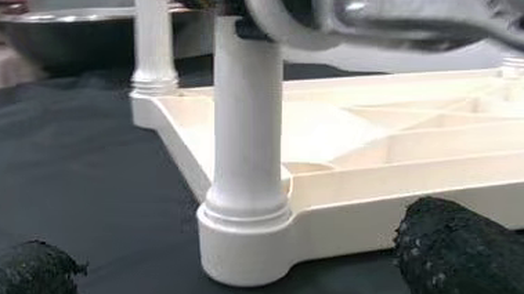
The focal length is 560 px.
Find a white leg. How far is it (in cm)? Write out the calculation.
Position in the image: (245, 217)
Edge pixels: (239, 40), (247, 285)
Span in the image = sqrt((247 - 239)^2 + (285 - 40)^2) = 245 px
Real span: about 11.6 cm
Depth = focal length * real span / span in the image = 560 * 11.6 / 245 = 26.5 cm
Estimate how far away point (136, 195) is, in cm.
39.2
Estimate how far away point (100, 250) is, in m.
0.316
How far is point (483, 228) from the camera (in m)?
0.082
